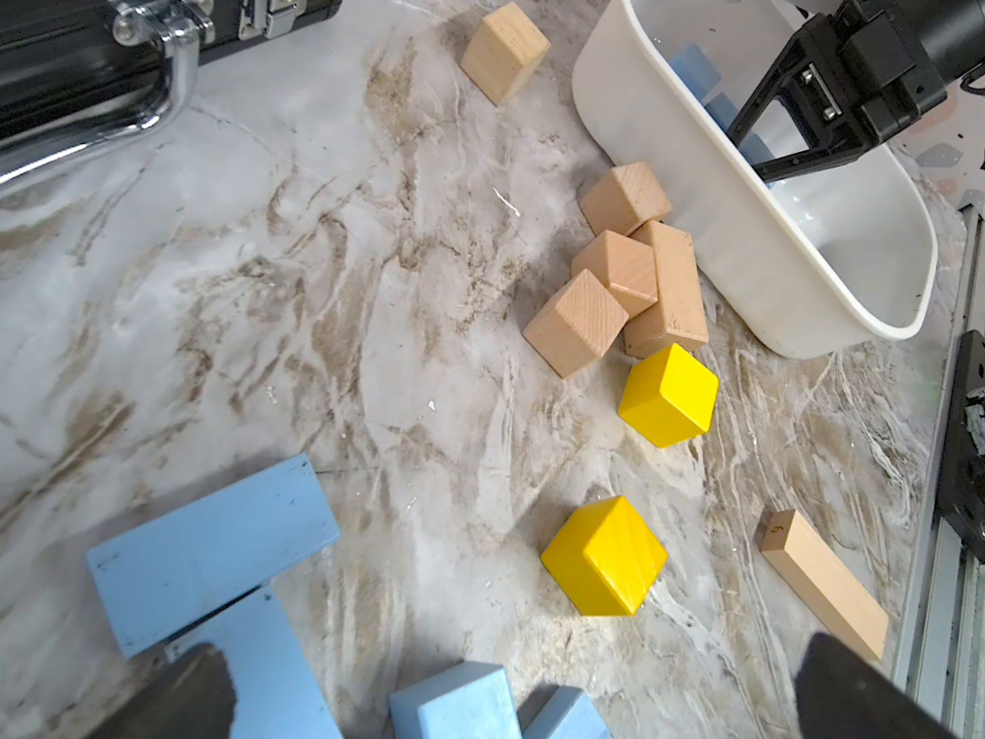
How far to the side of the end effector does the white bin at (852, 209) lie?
0.241 meters to the right, approximately.

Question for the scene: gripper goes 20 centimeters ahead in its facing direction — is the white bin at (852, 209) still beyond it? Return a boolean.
true

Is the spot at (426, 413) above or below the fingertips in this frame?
The spot at (426, 413) appears above the fingertips in the frame.

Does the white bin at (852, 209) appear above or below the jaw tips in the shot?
In the shot, the white bin at (852, 209) is above the jaw tips.

